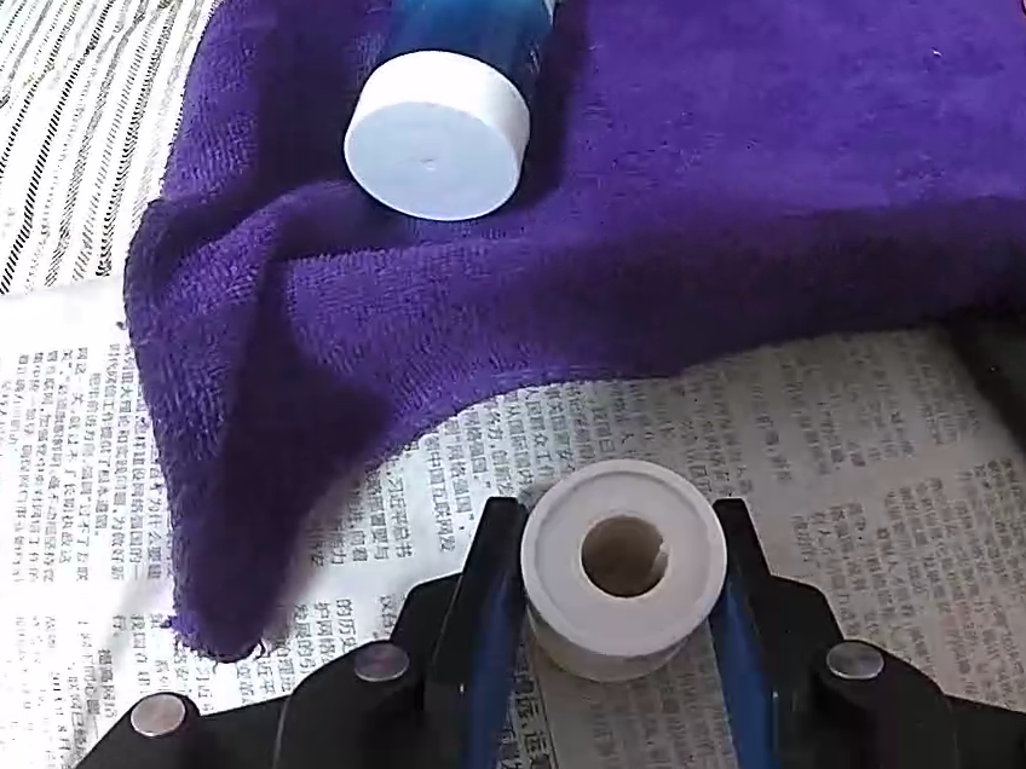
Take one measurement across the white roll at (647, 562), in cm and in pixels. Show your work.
Actual size ≈ 2.8 cm
Edge pixels: (525, 589), (725, 546)
Apparent size = √((725 - 525)² + (589 - 546)²) = 205 px
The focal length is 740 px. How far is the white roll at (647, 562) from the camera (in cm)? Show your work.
Distance from the camera = focal length · actual size / apparent size = 740 · 2.8 / 205 = 10.1 cm
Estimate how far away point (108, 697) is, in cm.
9.9
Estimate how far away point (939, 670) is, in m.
0.118
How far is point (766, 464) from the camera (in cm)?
13.8
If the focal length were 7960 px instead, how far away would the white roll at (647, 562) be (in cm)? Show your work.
Distance from the camera = focal length · actual size / apparent size = 7960 · 2.8 / 205 = 108.7 cm
